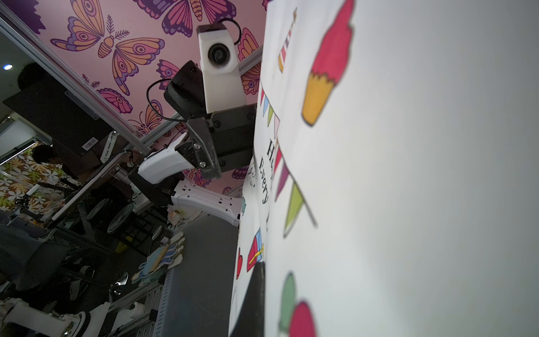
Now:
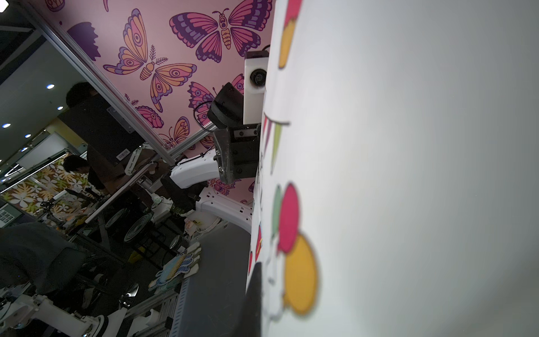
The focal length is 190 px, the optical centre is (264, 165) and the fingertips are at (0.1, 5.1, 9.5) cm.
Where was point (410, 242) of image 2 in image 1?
out of view
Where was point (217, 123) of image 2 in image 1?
[177, 109]
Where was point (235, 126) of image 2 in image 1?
[204, 114]
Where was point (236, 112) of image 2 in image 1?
[199, 96]
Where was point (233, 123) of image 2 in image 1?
[196, 110]
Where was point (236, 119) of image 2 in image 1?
[199, 105]
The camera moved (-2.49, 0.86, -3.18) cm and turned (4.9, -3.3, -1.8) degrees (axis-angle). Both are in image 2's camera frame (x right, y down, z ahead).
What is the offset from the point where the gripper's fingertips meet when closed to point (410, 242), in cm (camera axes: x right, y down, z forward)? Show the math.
Same point in image 1: out of view, so can't triangulate
Depth by eye ≈ 4.5 cm
Right of the camera = (x - centre x) · depth / focal length = (410 - 264) · 4.5 / 190 = 3.5 cm
Down from the camera = (y - centre y) · depth / focal length = (242 - 165) · 4.5 / 190 = 1.8 cm
Offset = (right, down, depth) - fingertips = (3.5, 1.8, 4.5) - (0.1, 5.1, 9.5) = (3.4, -3.3, -5.0) cm
Between the fingers? no
